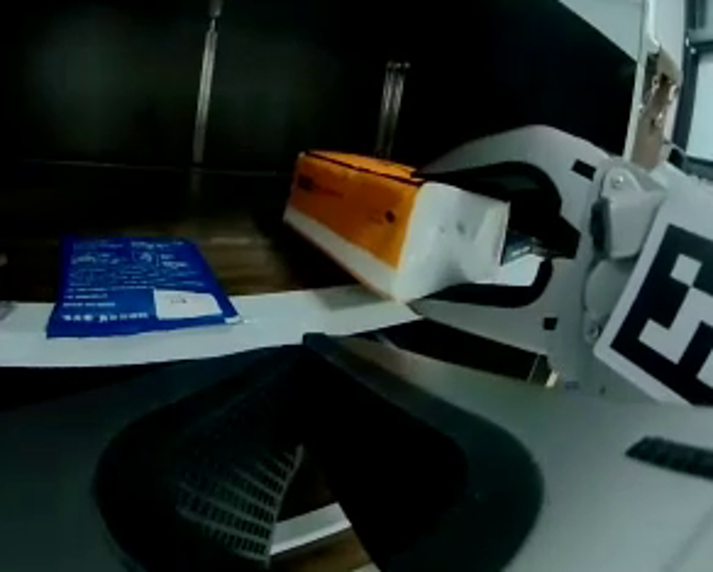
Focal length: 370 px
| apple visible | No |
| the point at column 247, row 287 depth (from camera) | 237 mm |
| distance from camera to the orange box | 231 mm |
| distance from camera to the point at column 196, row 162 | 515 mm |
